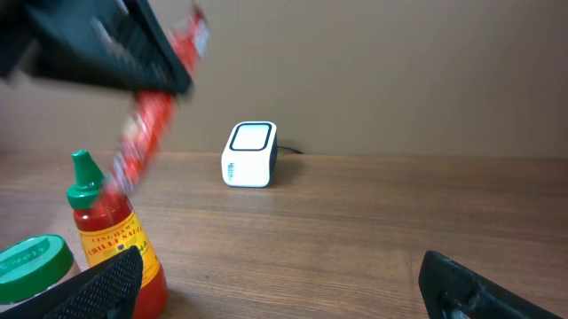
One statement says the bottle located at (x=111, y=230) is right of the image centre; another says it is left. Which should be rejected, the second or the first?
the first

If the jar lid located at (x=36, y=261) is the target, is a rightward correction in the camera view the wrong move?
yes

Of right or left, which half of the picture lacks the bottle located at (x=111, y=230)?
right

